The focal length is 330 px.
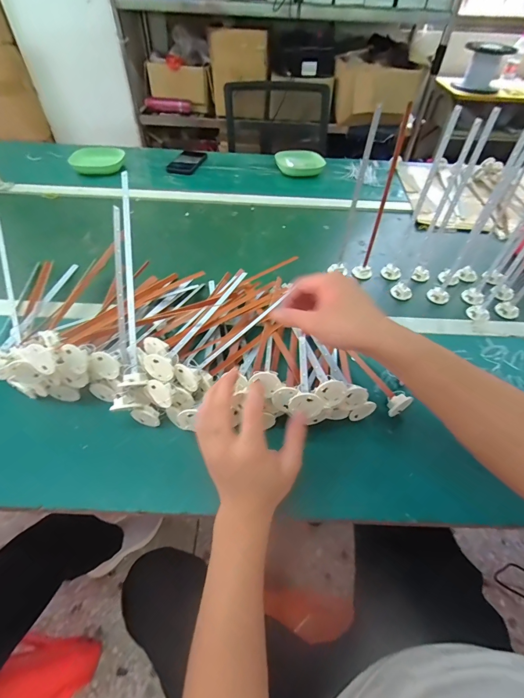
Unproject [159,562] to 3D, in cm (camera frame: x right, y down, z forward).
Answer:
(-17.7, 37.0, 56.6)

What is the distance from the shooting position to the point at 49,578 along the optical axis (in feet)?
1.990

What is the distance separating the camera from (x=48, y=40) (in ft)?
5.806

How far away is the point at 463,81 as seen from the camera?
6.217 feet

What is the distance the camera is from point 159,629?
0.516 metres

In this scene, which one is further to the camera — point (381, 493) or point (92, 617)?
point (92, 617)

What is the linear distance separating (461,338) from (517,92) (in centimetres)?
223.3

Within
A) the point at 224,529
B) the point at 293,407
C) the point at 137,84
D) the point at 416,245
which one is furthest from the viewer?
the point at 137,84

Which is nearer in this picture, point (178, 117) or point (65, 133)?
point (178, 117)

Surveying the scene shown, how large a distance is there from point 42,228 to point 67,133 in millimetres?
1828

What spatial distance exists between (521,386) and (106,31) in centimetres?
246.2

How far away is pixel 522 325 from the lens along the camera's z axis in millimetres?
589

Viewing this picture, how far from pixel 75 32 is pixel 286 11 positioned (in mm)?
1134

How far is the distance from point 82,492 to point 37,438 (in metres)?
0.104

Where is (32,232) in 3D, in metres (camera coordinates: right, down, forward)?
(-0.602, -0.307, 0.858)

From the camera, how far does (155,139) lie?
213.3 centimetres

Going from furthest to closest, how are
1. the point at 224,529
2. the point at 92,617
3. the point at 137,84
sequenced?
the point at 137,84 > the point at 92,617 > the point at 224,529

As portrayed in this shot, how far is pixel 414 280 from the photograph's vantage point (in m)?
0.680

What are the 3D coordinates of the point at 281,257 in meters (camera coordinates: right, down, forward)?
(0.044, -0.200, 0.715)

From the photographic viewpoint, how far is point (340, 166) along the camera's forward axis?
3.395ft

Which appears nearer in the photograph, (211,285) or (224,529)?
(224,529)

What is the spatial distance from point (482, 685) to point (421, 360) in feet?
1.076

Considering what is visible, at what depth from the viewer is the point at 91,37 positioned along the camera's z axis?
5.802ft
